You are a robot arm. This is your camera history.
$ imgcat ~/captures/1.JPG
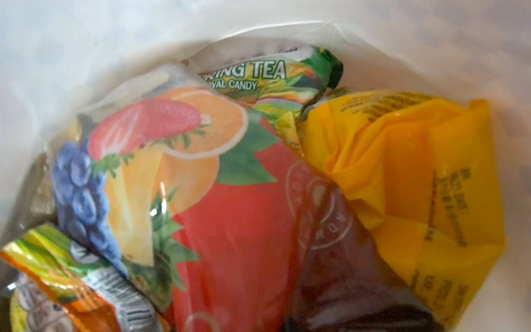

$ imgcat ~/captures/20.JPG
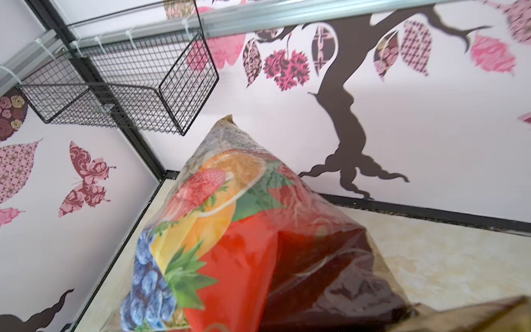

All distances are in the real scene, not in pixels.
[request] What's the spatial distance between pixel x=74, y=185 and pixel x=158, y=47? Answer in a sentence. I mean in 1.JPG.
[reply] Going straight from pixel x=74, y=185 to pixel x=158, y=47 covers 98 mm.
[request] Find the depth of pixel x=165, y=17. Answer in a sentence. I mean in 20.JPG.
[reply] Pixel x=165, y=17 sits 483 mm from the camera.
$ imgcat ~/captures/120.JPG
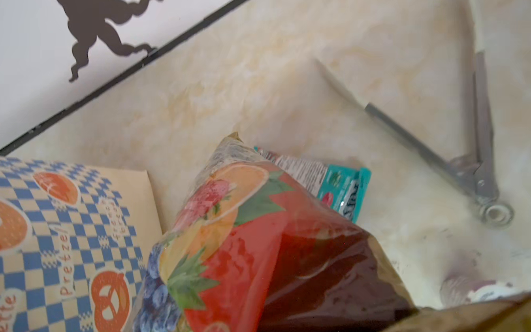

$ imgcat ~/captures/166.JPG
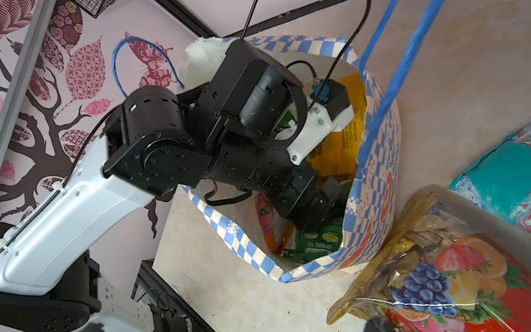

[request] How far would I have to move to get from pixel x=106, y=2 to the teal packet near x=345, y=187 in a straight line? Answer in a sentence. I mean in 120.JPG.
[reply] The teal packet near x=345, y=187 lies at a distance from pixel x=106, y=2 of about 459 mm.
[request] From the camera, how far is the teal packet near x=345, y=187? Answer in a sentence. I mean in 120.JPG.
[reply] Looking through the camera, the teal packet near x=345, y=187 is about 301 mm away.
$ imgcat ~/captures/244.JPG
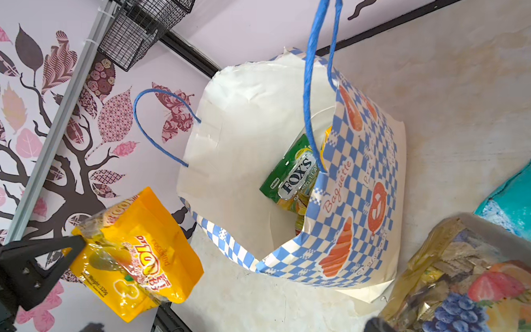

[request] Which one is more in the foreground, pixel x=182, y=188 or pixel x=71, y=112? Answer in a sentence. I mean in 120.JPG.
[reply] The nearer to the camera, of pixel x=182, y=188 and pixel x=71, y=112, is pixel x=182, y=188.
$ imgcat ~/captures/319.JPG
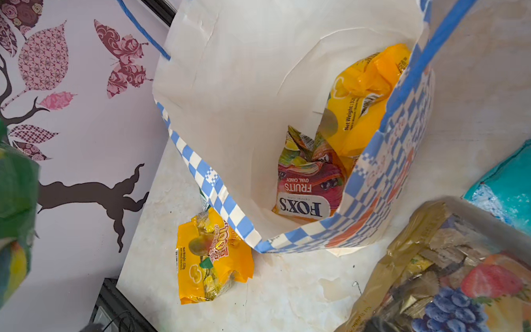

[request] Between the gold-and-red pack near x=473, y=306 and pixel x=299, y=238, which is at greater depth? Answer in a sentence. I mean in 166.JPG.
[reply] Seen from the camera, of the gold-and-red pack near x=473, y=306 and pixel x=299, y=238 the further one is pixel x=299, y=238.
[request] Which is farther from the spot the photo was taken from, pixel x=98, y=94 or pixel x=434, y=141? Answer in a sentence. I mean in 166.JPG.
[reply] As for pixel x=98, y=94 and pixel x=434, y=141, the farther away is pixel x=98, y=94.
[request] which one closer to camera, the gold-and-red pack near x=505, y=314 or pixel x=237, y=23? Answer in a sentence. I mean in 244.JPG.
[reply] When the gold-and-red pack near x=505, y=314 and pixel x=237, y=23 are compared by distance to the camera, the closer is the gold-and-red pack near x=505, y=314.
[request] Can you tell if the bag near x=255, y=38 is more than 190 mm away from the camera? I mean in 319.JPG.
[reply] Yep.
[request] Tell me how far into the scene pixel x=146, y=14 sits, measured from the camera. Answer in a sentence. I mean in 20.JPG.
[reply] Pixel x=146, y=14 lies at roughly 486 mm from the camera.
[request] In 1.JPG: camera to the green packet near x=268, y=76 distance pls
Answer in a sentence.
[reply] From the lens, the green packet near x=268, y=76 is about 167 mm away.
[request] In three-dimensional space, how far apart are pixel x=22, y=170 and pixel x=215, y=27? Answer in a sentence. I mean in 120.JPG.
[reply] The 3D distance between pixel x=22, y=170 and pixel x=215, y=27 comes to 362 mm.
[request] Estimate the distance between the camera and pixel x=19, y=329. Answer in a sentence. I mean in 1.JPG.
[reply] Relative to the camera, pixel x=19, y=329 sits at a depth of 81 mm.
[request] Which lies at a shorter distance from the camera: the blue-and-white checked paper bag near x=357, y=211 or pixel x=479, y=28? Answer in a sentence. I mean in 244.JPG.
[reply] Of the blue-and-white checked paper bag near x=357, y=211 and pixel x=479, y=28, the camera is closer to the blue-and-white checked paper bag near x=357, y=211.
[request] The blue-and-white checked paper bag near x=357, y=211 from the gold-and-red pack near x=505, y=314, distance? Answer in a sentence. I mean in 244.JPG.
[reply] The blue-and-white checked paper bag near x=357, y=211 and the gold-and-red pack near x=505, y=314 are 145 mm apart.
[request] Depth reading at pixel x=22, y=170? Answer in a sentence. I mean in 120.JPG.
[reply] The photo places pixel x=22, y=170 at a depth of 203 mm.
